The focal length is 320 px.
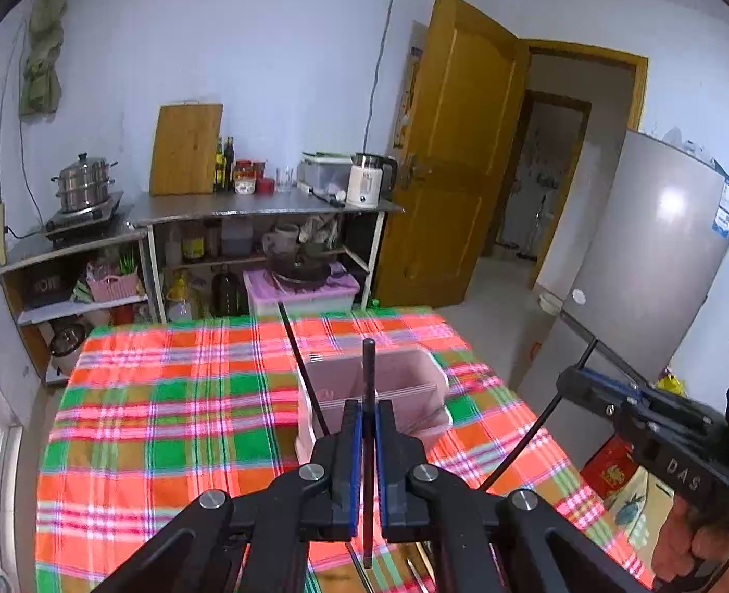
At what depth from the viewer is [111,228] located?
91.1 centimetres

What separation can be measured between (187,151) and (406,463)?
1582mm

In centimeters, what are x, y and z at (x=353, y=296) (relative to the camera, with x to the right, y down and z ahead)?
(-5.5, -0.1, 158.9)

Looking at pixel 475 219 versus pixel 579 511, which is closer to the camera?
pixel 579 511

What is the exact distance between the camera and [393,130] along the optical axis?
1.724 m

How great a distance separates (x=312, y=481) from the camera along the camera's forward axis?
72 mm

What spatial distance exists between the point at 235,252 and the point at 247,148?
0.534 metres

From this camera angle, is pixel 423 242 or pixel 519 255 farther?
pixel 519 255

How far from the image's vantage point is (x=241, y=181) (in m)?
1.365

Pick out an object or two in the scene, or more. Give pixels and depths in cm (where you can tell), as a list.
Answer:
- table [176,431]: 33.3 cm
- steamer pot [83,181]
- fridge [650,254]
- wooden door [457,160]: 161.9 cm
- pink divided utensil holder [405,384]
- black chopstick [369,373]

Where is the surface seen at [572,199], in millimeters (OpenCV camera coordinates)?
(1894, -944, 2411)

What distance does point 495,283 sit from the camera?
2.836 meters

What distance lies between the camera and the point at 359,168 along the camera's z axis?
1314 mm

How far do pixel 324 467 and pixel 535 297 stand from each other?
3.159 m

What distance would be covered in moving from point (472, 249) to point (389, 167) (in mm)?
981

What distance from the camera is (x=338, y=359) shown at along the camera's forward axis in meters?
0.324

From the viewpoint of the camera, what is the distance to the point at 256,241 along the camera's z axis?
1.573 m
